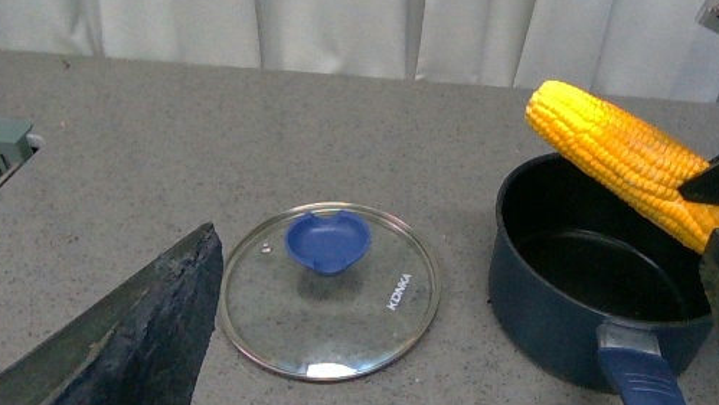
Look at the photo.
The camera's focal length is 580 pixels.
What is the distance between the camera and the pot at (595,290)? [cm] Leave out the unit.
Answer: 44.9
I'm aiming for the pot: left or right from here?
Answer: right
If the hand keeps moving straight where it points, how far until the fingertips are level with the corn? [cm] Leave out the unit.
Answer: 22.0
